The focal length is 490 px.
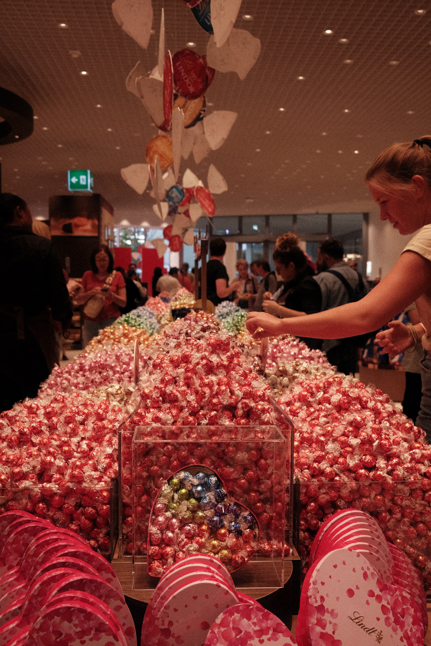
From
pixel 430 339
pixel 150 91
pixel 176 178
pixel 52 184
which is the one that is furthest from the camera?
pixel 52 184

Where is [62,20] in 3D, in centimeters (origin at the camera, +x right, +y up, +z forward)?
(-149, 296, 484)

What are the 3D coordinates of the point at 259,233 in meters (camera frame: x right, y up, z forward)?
(1.63, 3.32, 18.39)

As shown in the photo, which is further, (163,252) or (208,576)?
(163,252)

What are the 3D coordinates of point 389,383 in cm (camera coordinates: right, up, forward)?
(187, -65, 532)

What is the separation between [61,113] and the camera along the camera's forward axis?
24.5ft

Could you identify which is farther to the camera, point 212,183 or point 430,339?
point 212,183

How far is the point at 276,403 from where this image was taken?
1.17m

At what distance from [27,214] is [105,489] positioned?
1.86 m

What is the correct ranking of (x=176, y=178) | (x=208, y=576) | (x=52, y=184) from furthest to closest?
(x=52, y=184) → (x=176, y=178) → (x=208, y=576)

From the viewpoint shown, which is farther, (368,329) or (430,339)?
(430,339)

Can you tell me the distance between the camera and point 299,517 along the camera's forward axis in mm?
1005

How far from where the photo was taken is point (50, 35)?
5.14 m

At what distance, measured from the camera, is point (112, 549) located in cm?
102

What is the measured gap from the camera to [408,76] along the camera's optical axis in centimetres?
609

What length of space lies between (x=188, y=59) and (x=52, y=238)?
32.7 feet

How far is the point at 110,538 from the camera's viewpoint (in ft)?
3.31

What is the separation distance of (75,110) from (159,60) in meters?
5.59

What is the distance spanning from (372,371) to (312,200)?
33.5 feet

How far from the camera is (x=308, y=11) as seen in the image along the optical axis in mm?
4617

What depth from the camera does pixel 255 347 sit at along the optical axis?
1933mm

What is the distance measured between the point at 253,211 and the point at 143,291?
9.85 metres

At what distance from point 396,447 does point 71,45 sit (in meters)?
5.72
